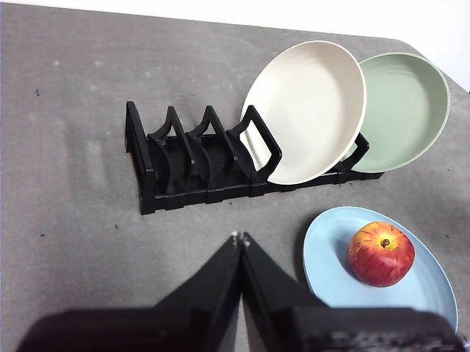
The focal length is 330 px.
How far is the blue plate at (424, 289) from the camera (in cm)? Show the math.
Actual size ≈ 18.9 cm
Edge pixels: (303, 249), (446, 276)
Size in pixels = sqrt((446 - 303)^2 + (276 - 249)^2) = 146 px
Depth = focal length * actual size / size in pixels = 330 * 18.9 / 146 = 42.7 cm
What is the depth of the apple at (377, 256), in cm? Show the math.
Actual size ≈ 7.4 cm
Edge pixels: (358, 276), (402, 232)
Size in pixels = sqrt((402 - 358)^2 + (276 - 232)^2) = 62 px
Depth = focal length * actual size / size in pixels = 330 * 7.4 / 62 = 39.4 cm
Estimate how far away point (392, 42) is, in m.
1.06
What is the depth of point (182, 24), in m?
0.78
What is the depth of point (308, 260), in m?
0.41
